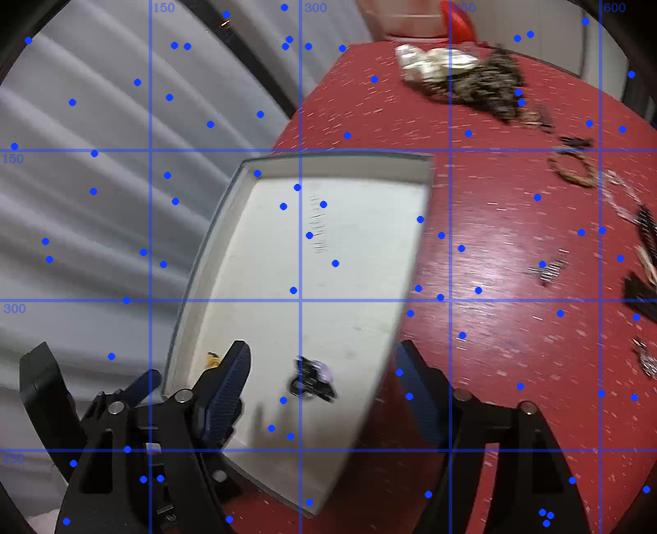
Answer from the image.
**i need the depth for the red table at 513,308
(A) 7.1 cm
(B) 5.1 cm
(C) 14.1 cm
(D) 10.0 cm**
(C)

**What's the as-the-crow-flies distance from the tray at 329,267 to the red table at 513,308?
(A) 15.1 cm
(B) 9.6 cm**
(A)

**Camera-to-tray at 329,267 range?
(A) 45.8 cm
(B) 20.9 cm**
(B)

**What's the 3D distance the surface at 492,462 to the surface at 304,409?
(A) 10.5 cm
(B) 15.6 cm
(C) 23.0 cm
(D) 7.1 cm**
(B)

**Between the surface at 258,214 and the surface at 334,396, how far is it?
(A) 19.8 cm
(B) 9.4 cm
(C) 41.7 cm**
(A)

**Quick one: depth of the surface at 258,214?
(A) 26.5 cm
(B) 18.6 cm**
(A)

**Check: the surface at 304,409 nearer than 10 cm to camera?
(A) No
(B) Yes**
(A)

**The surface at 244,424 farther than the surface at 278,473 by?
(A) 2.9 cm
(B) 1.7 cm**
(A)

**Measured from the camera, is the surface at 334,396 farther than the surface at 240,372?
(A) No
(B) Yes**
(B)

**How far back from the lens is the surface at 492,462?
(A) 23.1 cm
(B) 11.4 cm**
(B)

